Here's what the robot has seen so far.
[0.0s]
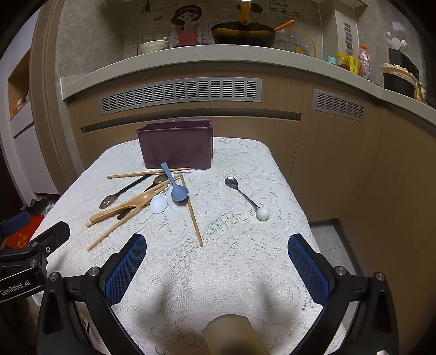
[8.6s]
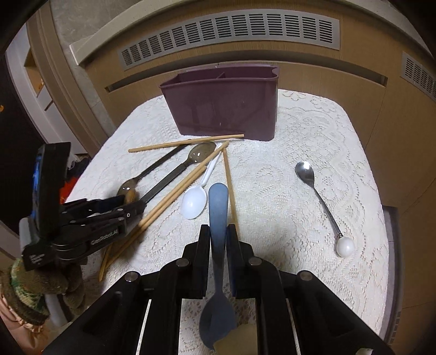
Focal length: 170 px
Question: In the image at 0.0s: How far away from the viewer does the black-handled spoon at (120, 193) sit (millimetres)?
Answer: 333

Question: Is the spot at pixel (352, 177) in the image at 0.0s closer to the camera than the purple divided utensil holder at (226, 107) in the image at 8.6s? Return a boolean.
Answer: False

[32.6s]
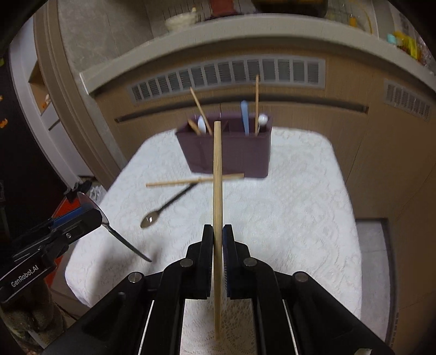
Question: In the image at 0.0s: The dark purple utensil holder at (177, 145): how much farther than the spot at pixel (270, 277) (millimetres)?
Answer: 193

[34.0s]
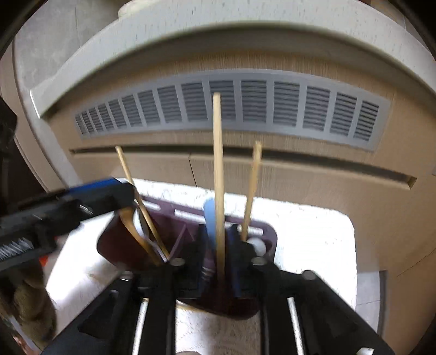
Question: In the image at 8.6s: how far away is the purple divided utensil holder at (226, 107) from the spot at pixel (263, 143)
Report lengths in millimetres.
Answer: 82

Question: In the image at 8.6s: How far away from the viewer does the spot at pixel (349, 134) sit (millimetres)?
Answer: 231

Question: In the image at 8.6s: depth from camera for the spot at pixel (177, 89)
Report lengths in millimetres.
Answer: 226

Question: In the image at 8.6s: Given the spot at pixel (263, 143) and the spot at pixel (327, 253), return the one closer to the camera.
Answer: spot at pixel (327, 253)

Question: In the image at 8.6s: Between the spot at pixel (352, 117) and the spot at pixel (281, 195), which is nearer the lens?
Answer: spot at pixel (281, 195)

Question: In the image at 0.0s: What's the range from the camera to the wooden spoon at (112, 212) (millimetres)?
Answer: 272

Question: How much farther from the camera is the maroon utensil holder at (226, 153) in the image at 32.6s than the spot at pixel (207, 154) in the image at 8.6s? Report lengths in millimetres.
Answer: 56

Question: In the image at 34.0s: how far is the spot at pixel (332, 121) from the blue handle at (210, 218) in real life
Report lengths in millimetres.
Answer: 182

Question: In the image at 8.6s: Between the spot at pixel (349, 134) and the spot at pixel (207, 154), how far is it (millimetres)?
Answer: 271

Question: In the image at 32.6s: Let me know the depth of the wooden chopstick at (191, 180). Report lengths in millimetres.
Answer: 368

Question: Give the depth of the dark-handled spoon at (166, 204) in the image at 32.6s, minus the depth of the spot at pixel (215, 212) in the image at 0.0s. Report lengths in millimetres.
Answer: 47

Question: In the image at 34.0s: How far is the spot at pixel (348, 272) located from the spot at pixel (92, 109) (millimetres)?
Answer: 538

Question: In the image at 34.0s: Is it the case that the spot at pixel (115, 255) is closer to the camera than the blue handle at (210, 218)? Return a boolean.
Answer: False

